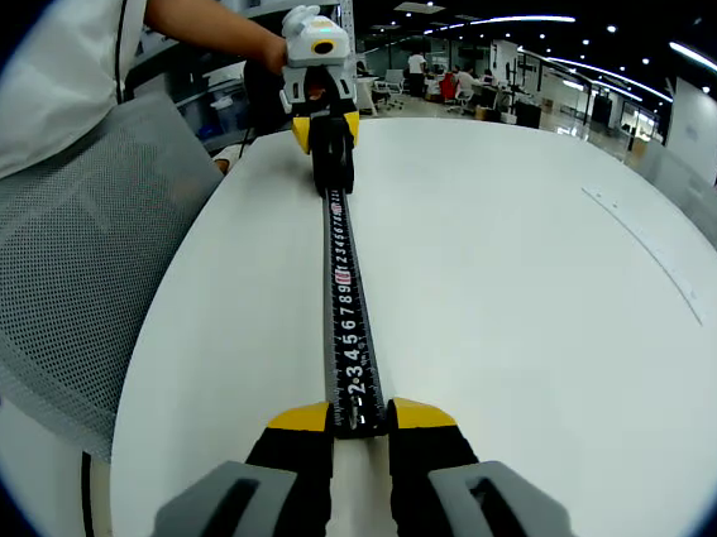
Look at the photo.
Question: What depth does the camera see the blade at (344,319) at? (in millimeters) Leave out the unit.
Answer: 153

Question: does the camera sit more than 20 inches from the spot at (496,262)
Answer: Nope

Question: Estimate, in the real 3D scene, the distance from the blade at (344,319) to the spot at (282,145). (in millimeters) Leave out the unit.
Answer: 458

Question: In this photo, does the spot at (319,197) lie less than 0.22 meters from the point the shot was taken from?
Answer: Nope

